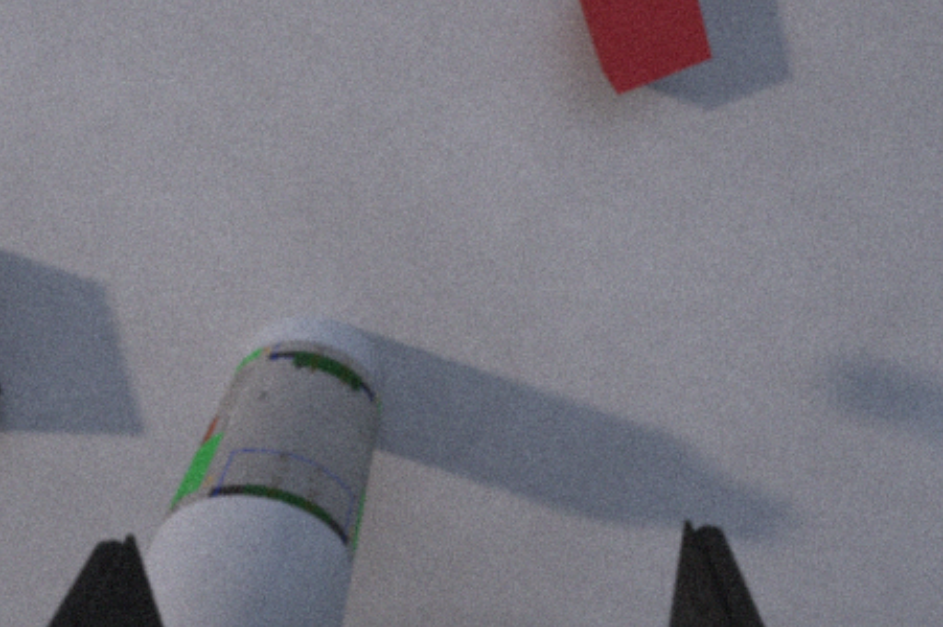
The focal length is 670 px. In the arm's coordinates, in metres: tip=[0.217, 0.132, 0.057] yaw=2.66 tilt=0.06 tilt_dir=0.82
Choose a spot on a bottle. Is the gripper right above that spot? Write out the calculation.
Bottle: pixel (251, 573)
Going straight down, the gripper lands at: (446, 198)
Error right in the image ≈ -0.045 m
Error up in the image ≈ -0.050 m
Image right, in the arm's axes = (cos(yaw), sin(yaw)) = (cos(2.66), sin(2.66)) = (-0.886, 0.463)
Image up, in the arm's axes = (-sin(yaw), cos(yaw)) = (-0.463, -0.886)
Move = error right × image right + error up × image up = -0.045 × (-0.886, 0.463) + (-0.050) × (-0.463, -0.886) = (0.063, 0.023) m
Goal = tip + move = (0.217, 0.132) + (0.063, 0.023) = (0.280, 0.155) m
Length of the move = √(0.063² + 0.023²) = 0.067 m
Lined up (within 0.02 m)? 0.067 ≥ 0.02, so no
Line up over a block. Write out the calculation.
Block: pixel (645, 21)
Going straight down, the gripper lands at: (446, 198)
Error right in the image ≈ 0.054 m
Error up in the image ≈ 0.060 m
Image right, in the arm's axes = (cos(yaw), sin(yaw)) = (cos(2.66), sin(2.66)) = (-0.886, 0.463)
Image up, in the arm's axes = (-sin(yaw), cos(yaw)) = (-0.463, -0.886)
Move = error right × image right + error up × image up = 0.054 × (-0.886, 0.463) + 0.060 × (-0.463, -0.886) = (-0.076, -0.028) m
Goal = tip + move = (0.217, 0.132) + (-0.076, -0.028) = (0.141, 0.104) m
Length of the move = √((-0.076)² + (-0.028)²) = 0.081 m
Lined up to begin with (within 0.02 m)? 0.081 ≥ 0.02, so no
